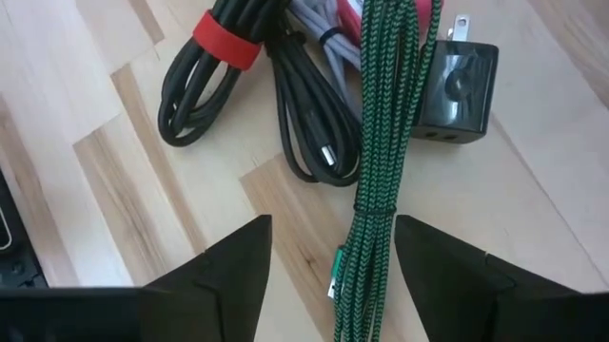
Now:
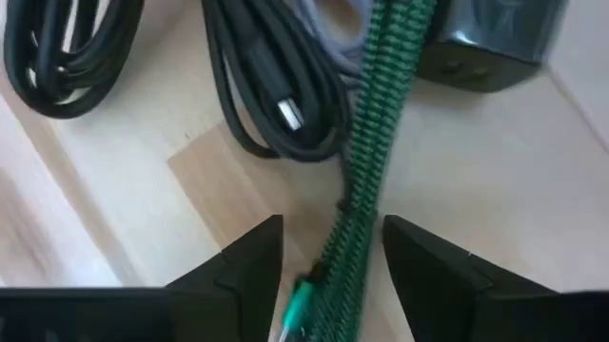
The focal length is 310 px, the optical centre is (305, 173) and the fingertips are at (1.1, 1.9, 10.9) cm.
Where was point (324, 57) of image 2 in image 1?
[351, 119]
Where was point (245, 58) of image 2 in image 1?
[302, 118]
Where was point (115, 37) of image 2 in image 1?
[222, 99]
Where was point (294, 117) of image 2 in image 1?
[331, 157]
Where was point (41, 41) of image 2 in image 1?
[181, 103]
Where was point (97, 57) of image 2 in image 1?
[209, 111]
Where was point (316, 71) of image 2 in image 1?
[346, 129]
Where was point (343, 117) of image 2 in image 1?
[361, 158]
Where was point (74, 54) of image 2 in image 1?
[196, 109]
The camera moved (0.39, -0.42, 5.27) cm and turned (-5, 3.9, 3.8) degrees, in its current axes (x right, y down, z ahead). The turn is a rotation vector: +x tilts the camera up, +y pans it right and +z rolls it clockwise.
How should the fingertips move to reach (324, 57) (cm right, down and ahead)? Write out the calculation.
In image 1: (351, 119)
Lens distortion: small
Without the rotation = (351, 119) rotated by (5, -3.9, -3.8) degrees = (326, 89)
Shift in y = 89 - 57 = 32 px
Pixels from centre = 89 - 173 = -84 px
Depth = (focal length × move down - pixels from centre × move ahead) / shift = (310 × (-0.42) - (-84) × 5.27) / 32 = (-130.2 - (-442.68)) / 32 = 312.48 / 32 = 9.8 cm
Right of the camera = (x - centre x) × depth / focal length = (324 - 305) × 9.8 / 310 = 0.6 cm
Down from the camera = (y - centre y) × depth / focal length = (57 - 173) × 9.8 / 310 = -3.7 cm
From the fingertips = (right, down, depth) - fingertips = (0.6, -3.7, 9.8) - (1.1, 1.9, 10.9) = (-0.5, -5.6, -1.1) cm
Would the fingertips close on that exact spot? no
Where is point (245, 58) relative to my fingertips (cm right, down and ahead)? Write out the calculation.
In image 1: (302, 118)
Lens distortion: small
Without the rotation = (302, 118) rotated by (5, -3.9, -3.8) degrees = (276, 90)
Shift in y = 90 - 58 = 32 px
Pixels from centre = 90 - 173 = -83 px
Depth = (focal length × move down - pixels from centre × move ahead) / shift = (310 × (-0.42) - (-83) × 5.27) / 32 = (-130.2 - (-437.41)) / 32 = 307.21 / 32 = 9.6 cm
Right of the camera = (x - centre x) × depth / focal length = (245 - 305) × 9.6 / 310 = -1.9 cm
Down from the camera = (y - centre y) × depth / focal length = (58 - 173) × 9.6 / 310 = -3.6 cm
From the fingertips = (right, down, depth) - fingertips = (-1.9, -3.6, 9.6) - (1.1, 1.9, 10.9) = (-3.0, -5.5, -1.3) cm
Would the fingertips close on that exact spot? no
